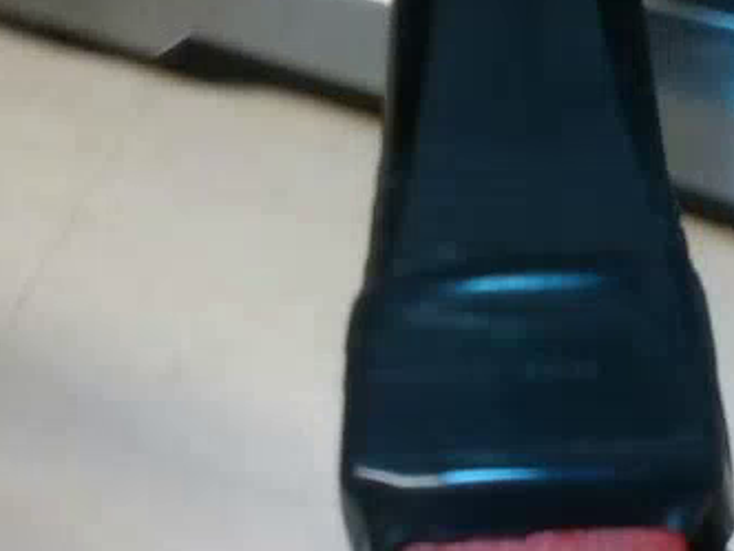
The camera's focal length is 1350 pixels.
larger camera distance the surface at (32, 156) or the surface at (454, 403): The surface at (32, 156)
the surface at (465, 510) or the surface at (82, 206) in front: The surface at (465, 510)
sensor-to-surface at (454, 341) distance: 94mm
the handle seen at (522, 224) → the surface at (465, 510) length: 23mm
depth to the handle seen at (522, 224): 99mm
the surface at (87, 16) z distance from camera: 334mm
the surface at (82, 206) ↔ the surface at (80, 357) distance: 42mm
the surface at (80, 357) depth from viewpoint: 316mm
